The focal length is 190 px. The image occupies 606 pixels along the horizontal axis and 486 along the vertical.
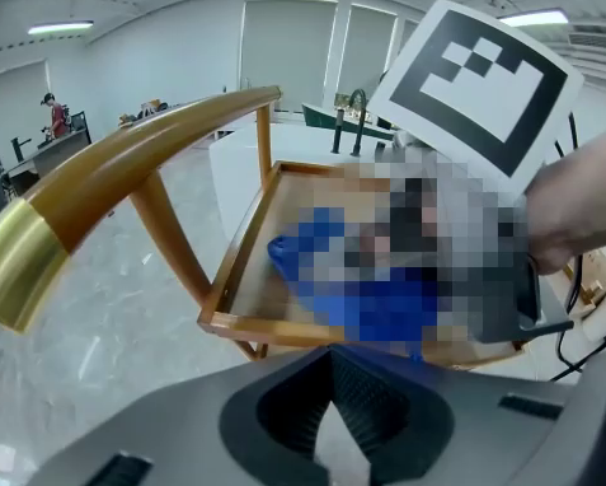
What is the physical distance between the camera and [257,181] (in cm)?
92.3

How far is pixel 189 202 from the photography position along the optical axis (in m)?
1.653

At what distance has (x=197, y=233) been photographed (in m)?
1.321

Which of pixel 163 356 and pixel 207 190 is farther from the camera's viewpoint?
pixel 207 190

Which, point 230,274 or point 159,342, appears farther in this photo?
point 159,342

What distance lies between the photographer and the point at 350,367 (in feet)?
0.266

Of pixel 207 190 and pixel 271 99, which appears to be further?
pixel 207 190

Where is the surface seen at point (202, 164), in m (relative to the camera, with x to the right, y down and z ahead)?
(-1.382, -1.064, 2.438)

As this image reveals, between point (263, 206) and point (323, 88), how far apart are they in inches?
154.32

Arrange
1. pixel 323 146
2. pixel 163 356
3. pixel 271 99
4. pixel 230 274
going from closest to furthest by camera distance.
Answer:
1. pixel 230 274
2. pixel 271 99
3. pixel 163 356
4. pixel 323 146

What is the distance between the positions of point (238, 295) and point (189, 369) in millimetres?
875

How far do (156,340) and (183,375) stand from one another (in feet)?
0.799

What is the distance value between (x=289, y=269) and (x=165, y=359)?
1010 mm

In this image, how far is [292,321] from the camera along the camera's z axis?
0.514ft

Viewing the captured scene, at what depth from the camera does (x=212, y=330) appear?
14.0cm

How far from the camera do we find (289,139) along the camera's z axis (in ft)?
3.672

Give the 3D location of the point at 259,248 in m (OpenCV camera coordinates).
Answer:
(-0.049, 0.006, 0.218)

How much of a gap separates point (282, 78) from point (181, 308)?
3869 mm

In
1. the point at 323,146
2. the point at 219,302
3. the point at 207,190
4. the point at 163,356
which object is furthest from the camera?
the point at 207,190

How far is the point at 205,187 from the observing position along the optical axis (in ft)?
6.201

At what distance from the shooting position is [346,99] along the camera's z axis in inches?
121.85

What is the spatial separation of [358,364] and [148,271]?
4.791 ft

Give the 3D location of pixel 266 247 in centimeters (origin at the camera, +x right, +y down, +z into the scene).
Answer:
(-4.2, 0.5, 22.0)
